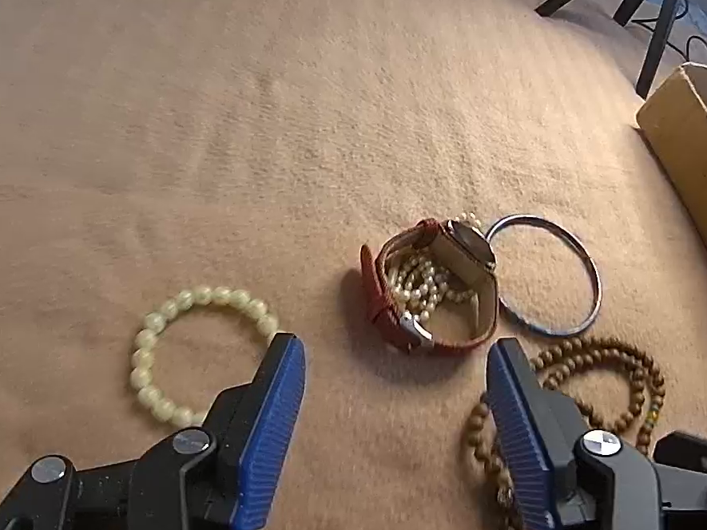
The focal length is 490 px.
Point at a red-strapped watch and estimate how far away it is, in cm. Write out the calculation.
Location: (458, 247)
Edges: (423, 221), (436, 352)
Apparent span = sqrt((436 - 423)^2 + (352 - 221)^2) = 132 px
Physical span: about 5.6 cm
Distance from the camera = focal length * physical span / apparent span = 490 * 5.6 / 132 = 20.8 cm
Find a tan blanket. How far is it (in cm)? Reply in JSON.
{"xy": [93, 114], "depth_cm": 21.1}
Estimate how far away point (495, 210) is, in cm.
25.4
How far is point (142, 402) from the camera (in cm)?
15.2
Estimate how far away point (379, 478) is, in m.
0.165
